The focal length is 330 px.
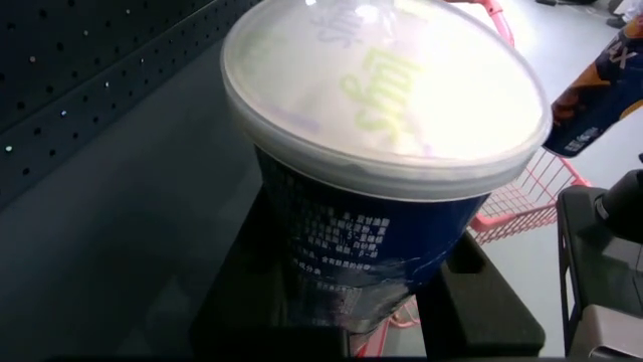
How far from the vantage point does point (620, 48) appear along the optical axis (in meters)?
0.325

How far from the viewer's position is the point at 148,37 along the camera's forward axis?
35.3 cm

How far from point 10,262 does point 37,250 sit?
16 mm

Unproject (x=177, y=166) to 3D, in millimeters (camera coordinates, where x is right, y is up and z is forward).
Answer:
(-139, 20, 309)

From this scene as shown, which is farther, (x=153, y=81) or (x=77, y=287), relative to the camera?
(x=153, y=81)

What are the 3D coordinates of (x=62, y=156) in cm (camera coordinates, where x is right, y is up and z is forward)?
(-23.7, 2.9, 29.4)

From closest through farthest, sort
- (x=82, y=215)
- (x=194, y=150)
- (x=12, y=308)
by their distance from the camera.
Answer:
(x=12, y=308)
(x=82, y=215)
(x=194, y=150)

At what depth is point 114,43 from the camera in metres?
0.315

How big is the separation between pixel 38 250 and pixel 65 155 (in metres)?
0.099

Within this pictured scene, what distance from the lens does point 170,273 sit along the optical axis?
241mm

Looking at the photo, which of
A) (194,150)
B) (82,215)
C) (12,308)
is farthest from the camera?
(194,150)

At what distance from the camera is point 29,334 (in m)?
0.205

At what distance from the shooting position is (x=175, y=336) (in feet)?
0.703

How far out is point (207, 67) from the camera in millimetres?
428

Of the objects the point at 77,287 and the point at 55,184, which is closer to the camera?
the point at 77,287

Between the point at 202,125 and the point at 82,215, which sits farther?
the point at 202,125

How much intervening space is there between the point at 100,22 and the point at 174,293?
256 mm

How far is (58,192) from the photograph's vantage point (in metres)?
0.274

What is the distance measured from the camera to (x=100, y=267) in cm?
23.7

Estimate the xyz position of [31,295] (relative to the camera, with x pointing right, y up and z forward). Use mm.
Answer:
(-199, -73, 220)

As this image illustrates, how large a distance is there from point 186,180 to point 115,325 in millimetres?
130

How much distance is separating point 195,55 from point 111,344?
1.192ft

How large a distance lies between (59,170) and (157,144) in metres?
0.084
